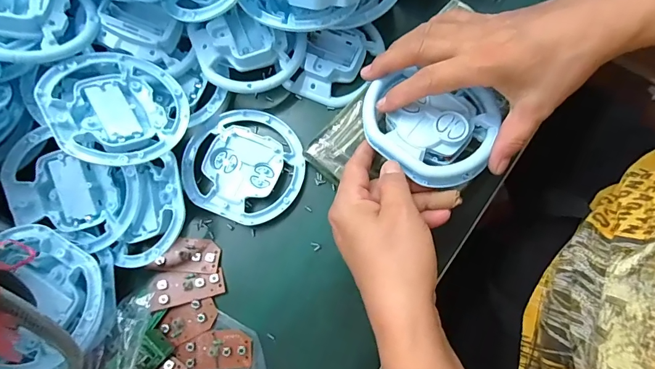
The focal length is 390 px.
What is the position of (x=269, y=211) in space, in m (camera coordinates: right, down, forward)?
(-0.050, 0.023, 0.340)

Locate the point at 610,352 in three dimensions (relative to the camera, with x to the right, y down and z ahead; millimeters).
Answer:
(139, 82, 193)

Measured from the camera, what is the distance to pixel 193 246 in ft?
1.12

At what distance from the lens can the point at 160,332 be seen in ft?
1.05

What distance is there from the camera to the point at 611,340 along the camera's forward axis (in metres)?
0.20

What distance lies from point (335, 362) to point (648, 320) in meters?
0.21

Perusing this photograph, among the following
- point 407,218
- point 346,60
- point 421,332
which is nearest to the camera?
point 421,332

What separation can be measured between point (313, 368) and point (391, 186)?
0.540 ft

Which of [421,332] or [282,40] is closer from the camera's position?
[421,332]

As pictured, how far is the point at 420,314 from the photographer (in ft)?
0.74

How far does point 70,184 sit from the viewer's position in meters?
0.33

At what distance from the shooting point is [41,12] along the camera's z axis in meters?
0.29

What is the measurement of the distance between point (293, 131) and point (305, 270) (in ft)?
0.41

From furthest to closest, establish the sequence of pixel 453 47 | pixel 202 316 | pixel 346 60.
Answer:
pixel 346 60 > pixel 202 316 > pixel 453 47

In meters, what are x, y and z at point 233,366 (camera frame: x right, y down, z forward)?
(-0.075, 0.146, 0.315)

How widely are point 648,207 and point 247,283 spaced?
11.72 inches

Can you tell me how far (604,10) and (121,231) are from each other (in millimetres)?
380

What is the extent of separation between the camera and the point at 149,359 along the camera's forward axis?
314 millimetres

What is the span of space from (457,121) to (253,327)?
234mm

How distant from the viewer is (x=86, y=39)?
32.5cm

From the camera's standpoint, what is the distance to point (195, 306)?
326 millimetres

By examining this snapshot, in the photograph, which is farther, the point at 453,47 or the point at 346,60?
the point at 346,60
